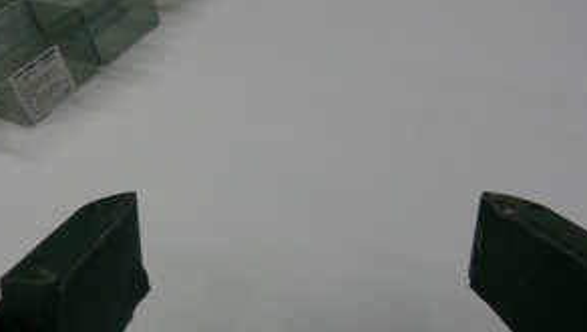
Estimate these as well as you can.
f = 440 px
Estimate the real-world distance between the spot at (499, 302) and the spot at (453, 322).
6.8 cm
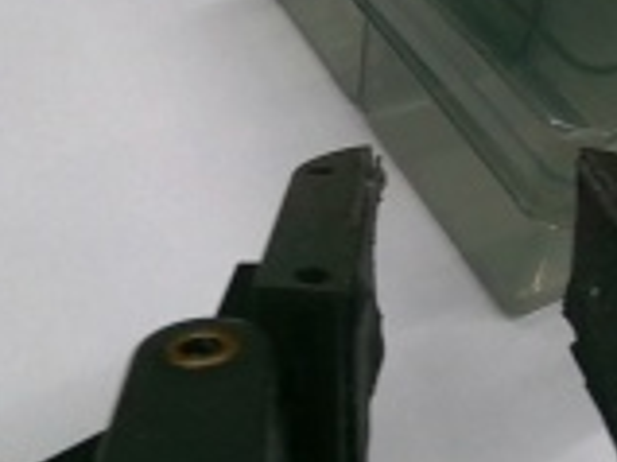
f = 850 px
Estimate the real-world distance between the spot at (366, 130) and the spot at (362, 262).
11.3 cm
